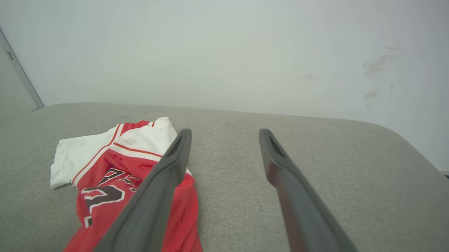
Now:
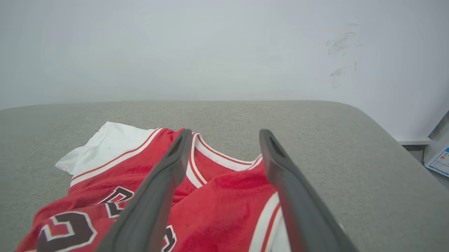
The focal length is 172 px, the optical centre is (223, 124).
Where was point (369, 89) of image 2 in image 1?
[405, 112]
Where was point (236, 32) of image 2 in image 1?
[274, 50]
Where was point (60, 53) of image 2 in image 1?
[112, 58]
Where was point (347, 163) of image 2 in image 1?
[386, 183]
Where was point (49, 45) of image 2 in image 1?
[103, 51]
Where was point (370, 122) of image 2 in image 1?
[408, 146]
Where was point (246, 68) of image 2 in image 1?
[279, 84]
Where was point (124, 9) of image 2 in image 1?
[174, 25]
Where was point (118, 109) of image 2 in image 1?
[161, 113]
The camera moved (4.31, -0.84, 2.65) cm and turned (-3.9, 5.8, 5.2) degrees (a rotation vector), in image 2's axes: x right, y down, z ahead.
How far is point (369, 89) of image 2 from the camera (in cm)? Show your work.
In image 1: (405, 112)
Lens distortion: too large to triangulate
Depth by eye ≈ 59.4 cm
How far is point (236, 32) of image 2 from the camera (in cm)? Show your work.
In image 1: (274, 50)
Lens distortion: small
Corrected for the turn = (274, 50) rotated by (3.9, -5.8, -5.2) degrees = (249, 34)
Parallax in x = 249 − 236 = 13 px
Pixels from centre = 249 − 223 = 26 px
Depth = (focal length × move right − pixels from centre × move ahead) ÷ parallax = (172 × 4.31 − 26 × 2.65) ÷ 13 = (741.32 − 68.9) ÷ 13 = 672.42 ÷ 13 = 51.7 cm
